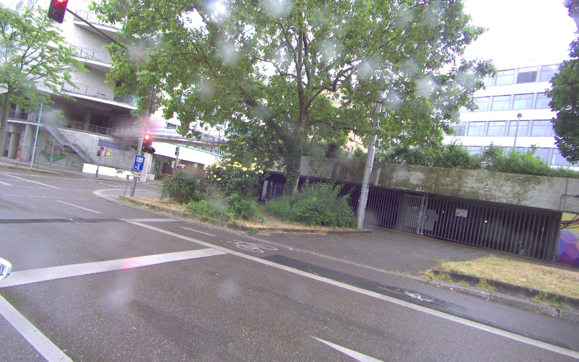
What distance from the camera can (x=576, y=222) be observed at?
13.4 meters

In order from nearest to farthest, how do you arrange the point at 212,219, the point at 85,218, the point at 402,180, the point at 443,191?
the point at 85,218
the point at 212,219
the point at 443,191
the point at 402,180

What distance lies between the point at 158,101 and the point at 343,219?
38.9 feet

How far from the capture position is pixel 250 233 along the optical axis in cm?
940

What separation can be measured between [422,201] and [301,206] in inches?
373

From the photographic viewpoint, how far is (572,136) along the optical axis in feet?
30.3

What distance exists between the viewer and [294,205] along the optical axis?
13.8 m

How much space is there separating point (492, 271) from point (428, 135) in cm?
498

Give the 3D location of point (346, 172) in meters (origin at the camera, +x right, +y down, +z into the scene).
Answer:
(3.97, -1.16, 21.27)

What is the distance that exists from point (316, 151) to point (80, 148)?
32.3 metres

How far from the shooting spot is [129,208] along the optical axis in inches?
468

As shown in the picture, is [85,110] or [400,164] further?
[85,110]

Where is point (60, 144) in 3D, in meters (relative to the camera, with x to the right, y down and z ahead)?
(-28.84, -5.33, 37.29)

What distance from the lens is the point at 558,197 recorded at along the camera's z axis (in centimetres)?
1398

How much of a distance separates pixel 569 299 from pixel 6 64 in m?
34.8

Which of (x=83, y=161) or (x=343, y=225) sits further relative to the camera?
(x=83, y=161)

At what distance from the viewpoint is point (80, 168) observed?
37.3 metres

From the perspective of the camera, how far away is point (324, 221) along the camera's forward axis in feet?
43.1

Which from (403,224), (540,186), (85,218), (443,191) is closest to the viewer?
(85,218)

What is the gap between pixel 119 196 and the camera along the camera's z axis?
15.7 metres

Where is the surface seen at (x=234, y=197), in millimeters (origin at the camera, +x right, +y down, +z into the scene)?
(-2083, 308, 10966)

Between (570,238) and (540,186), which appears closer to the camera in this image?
(570,238)

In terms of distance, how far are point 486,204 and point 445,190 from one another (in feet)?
9.07
